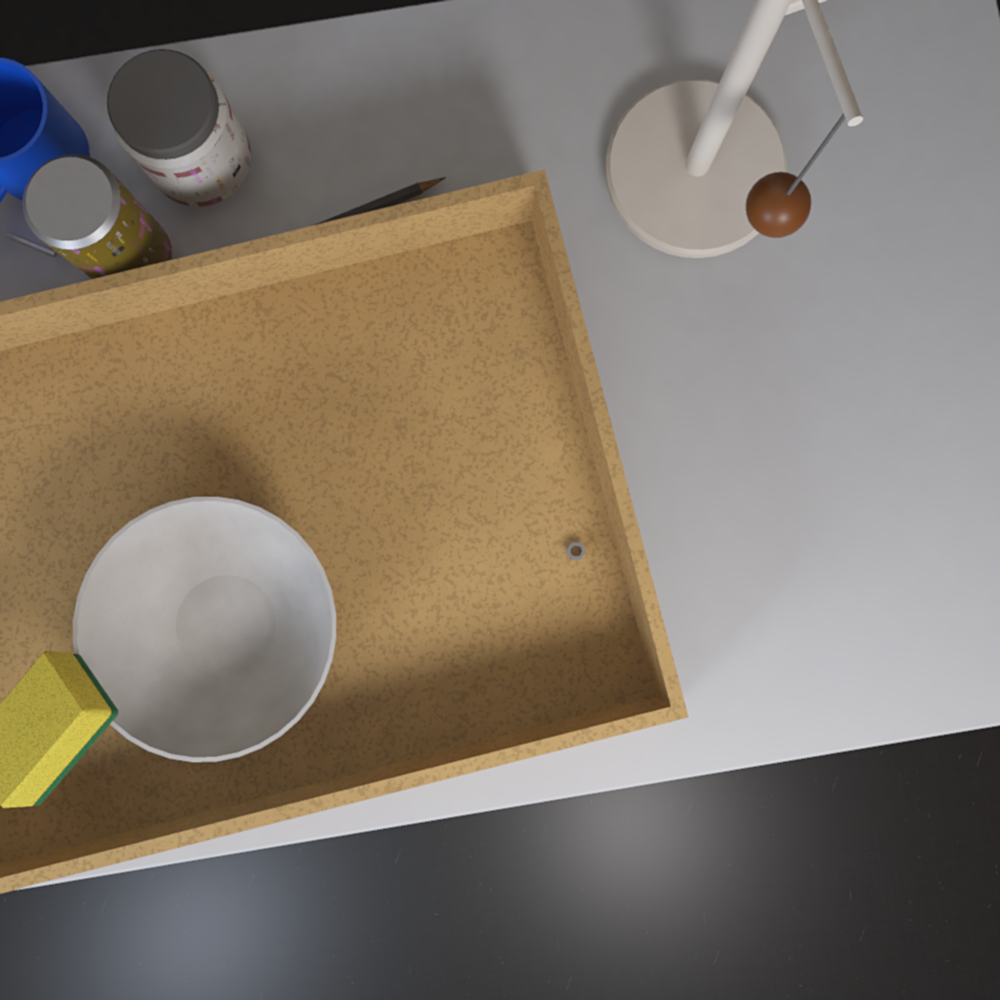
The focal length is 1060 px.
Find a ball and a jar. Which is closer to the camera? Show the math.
Ball: at (778, 205), depth ~ 64.3 cm
Jar: at (178, 127), depth ~ 73.9 cm
Compare the depths: 64.3 < 73.9
Closer: ball
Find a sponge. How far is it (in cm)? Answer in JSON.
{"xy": [49, 726], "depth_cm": 69.9}
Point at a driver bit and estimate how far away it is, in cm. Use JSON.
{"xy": [31, 244], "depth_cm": 83.1}
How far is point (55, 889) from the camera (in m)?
1.379
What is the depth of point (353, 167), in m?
0.841
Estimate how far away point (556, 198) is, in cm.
83.9
